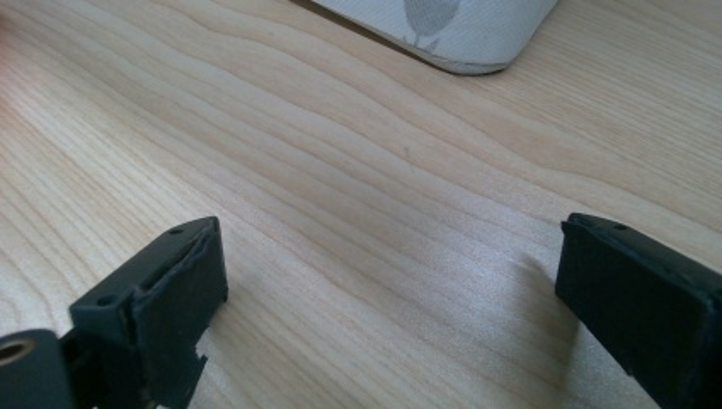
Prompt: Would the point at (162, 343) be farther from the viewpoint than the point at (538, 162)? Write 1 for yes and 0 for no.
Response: 0

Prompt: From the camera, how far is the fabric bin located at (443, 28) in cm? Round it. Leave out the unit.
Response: 12

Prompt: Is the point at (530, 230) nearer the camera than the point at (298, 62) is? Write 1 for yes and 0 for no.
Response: 1

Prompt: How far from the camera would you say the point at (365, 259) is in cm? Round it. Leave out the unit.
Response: 10

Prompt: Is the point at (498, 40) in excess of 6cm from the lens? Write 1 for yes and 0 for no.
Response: 1

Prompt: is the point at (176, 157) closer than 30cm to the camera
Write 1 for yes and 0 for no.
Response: 1

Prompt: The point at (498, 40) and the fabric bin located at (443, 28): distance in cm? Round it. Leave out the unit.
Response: 2

